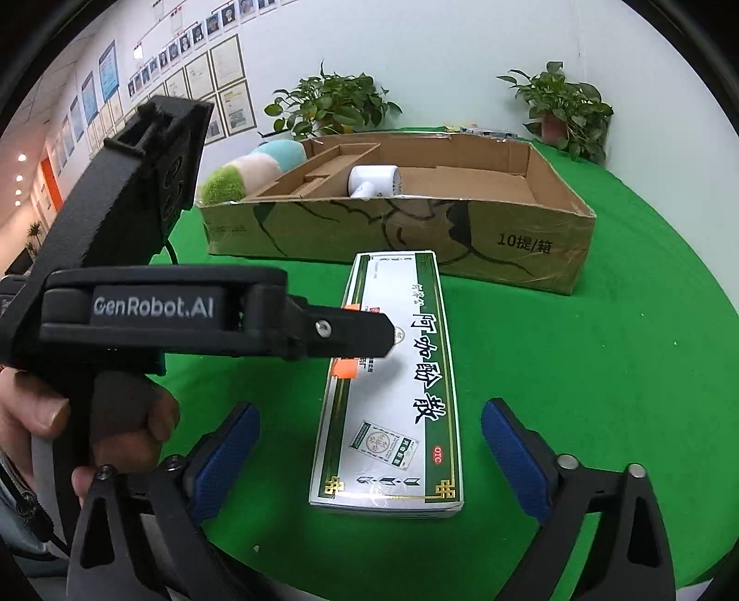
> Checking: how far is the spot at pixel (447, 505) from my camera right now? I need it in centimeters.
9.8
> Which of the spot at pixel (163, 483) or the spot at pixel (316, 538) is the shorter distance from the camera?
spot at pixel (163, 483)
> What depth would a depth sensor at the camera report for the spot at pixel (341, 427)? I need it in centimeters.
12.8
